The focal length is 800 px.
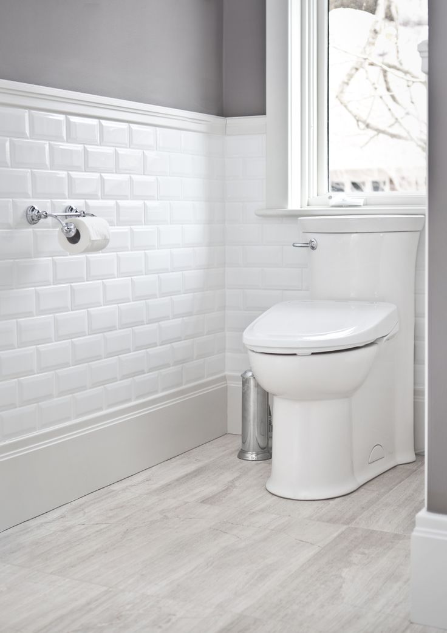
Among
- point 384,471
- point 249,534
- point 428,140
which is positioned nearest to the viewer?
point 428,140

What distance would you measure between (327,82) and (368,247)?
839 mm

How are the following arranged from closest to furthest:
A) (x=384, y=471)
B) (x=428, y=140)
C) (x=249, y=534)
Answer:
(x=428, y=140) < (x=249, y=534) < (x=384, y=471)

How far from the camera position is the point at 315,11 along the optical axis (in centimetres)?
321

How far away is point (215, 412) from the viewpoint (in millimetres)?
3328

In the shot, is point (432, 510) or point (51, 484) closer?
point (432, 510)

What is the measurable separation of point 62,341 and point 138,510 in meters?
0.58

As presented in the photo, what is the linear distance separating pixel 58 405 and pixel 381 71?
183cm

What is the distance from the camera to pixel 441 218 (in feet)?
5.57

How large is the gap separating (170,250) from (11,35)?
101 centimetres

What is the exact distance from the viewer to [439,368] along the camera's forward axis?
1.74 metres

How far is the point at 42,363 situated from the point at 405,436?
1.36 metres

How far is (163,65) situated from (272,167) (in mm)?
609

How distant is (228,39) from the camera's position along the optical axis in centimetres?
331

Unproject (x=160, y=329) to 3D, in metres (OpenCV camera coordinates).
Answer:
(-0.23, 0.05, 2.97)

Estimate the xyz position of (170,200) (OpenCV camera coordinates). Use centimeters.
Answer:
(-20, -43, 299)

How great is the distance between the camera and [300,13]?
10.5 feet

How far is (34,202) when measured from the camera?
2355 millimetres

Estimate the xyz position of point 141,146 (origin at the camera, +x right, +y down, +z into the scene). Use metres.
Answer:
(-0.29, -0.60, 2.81)

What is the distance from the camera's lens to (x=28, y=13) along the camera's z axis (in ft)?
7.61

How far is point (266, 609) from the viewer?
1811 millimetres

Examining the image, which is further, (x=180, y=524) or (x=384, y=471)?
(x=384, y=471)

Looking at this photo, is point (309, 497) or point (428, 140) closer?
point (428, 140)
